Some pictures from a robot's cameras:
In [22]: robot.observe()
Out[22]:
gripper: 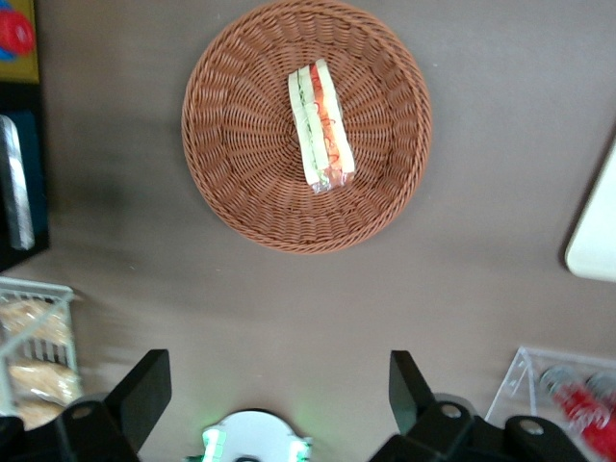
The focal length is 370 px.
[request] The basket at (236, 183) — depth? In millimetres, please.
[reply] 507mm
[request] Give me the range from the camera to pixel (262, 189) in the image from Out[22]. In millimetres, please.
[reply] 512mm
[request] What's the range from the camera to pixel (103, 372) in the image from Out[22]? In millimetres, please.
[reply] 663mm
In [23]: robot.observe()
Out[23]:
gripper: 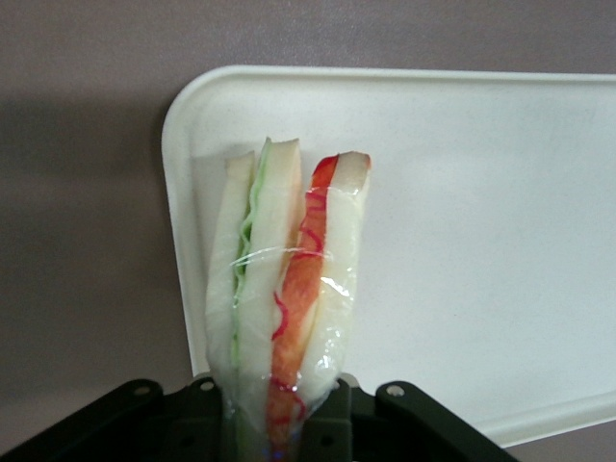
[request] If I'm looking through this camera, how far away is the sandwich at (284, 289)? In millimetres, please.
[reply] 107mm
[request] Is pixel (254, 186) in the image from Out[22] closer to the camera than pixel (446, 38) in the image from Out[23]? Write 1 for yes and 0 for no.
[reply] 0
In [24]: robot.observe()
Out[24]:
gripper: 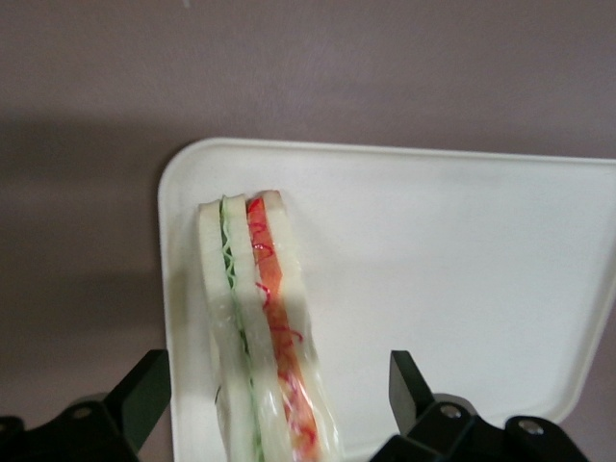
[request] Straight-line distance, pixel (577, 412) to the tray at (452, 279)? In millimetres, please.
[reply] 261mm
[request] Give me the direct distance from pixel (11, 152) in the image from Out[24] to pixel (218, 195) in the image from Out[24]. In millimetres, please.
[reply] 102mm
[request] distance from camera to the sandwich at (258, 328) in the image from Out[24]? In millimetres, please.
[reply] 176mm
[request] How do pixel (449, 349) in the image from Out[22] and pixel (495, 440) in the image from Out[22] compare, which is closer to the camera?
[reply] pixel (495, 440) in the image from Out[22]
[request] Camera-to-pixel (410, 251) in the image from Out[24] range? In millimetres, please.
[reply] 271mm
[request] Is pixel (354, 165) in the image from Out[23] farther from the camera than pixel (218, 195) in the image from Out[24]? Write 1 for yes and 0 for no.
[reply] 0
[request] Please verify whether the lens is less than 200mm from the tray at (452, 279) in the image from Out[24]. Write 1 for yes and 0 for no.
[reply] 0
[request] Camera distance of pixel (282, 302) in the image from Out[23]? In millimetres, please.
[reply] 106mm
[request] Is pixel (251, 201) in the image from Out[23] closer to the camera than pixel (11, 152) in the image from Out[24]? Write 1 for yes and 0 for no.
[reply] 1
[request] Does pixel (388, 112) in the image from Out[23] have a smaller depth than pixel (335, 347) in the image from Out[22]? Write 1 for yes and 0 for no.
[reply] 1
